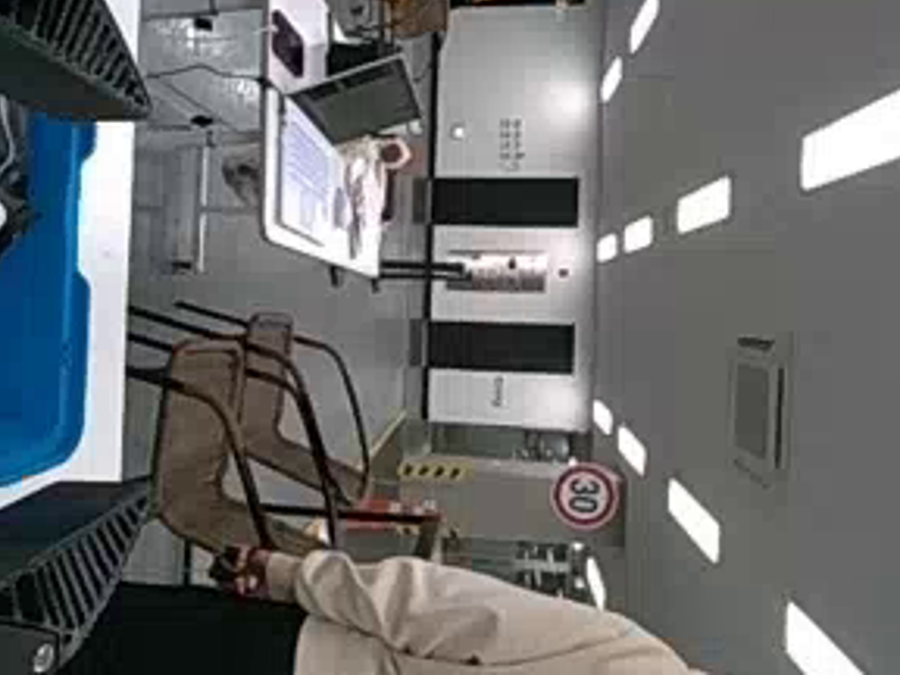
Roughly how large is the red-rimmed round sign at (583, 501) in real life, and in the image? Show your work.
True size ~ 49.1 cm
Edge pixels: (571, 527), (602, 465)
Size in the image = sqrt((602 - 571)**2 + (527 - 465)**2) = 69 px
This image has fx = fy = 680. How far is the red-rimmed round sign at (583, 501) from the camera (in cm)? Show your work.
Distance = focal length * true size / size in the image = 680 * 49.1 / 69 = 483.9 cm
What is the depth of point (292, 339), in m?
2.218
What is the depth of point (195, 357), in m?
1.556
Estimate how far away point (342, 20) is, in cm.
466.6
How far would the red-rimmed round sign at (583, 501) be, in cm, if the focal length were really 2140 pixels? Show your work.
Distance = focal length * true size / size in the image = 2140 * 49.1 / 69 = 1522.8 cm
